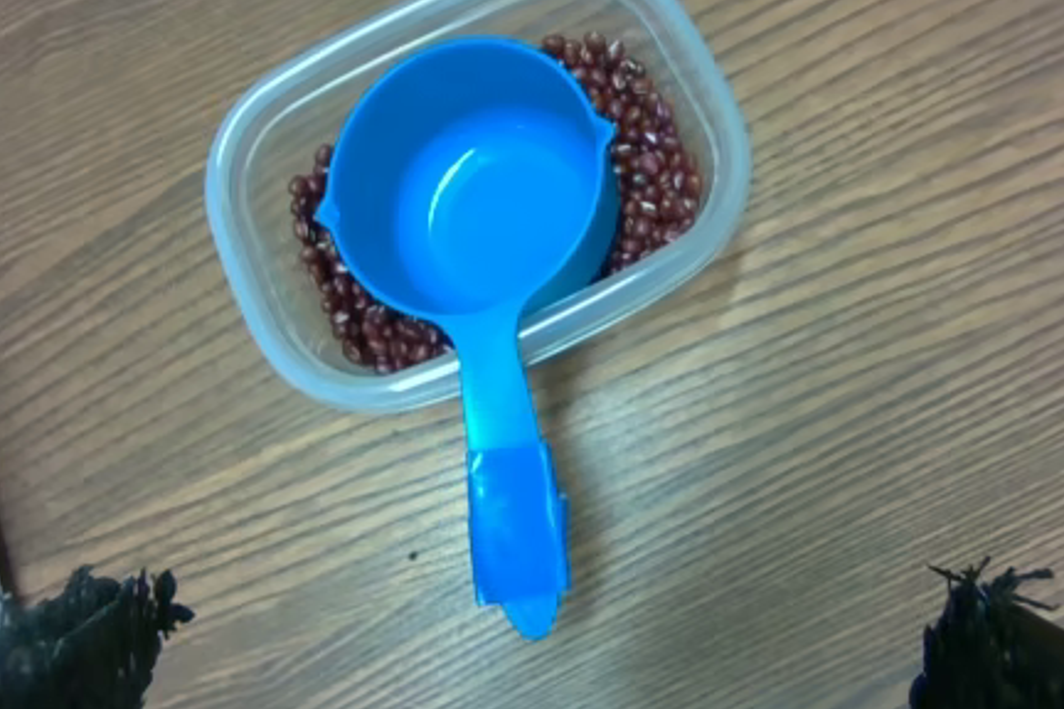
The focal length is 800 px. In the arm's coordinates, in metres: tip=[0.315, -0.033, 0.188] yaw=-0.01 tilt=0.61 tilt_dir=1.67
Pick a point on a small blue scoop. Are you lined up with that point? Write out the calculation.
Small blue scoop: at (466, 212)
Where the gripper would land, going straight down: (593, 528)
Offset right in the image: about -0.043 m
Offset up in the image: about 0.110 m
Image right, in the arm's axes = (cos(yaw), sin(yaw)) = (cos(-0.01), sin(-0.01)) = (1.000, -0.010)
Image up, in the arm's axes = (-sin(yaw), cos(yaw)) = (0.010, 1.000)
Move = offset right * image right + offset up * image up = -0.043 * (1.000, -0.010) + 0.110 * (0.010, 1.000) = (-0.042, 0.110) m
Target = tip + move = (0.315, -0.033) + (-0.042, 0.110) = (0.273, 0.077) m
Length of the move = sqrt((-0.042)^2 + 0.110^2) = 0.118 m
Lined up (within 0.02 m)? 0.118 >= 0.02, so no
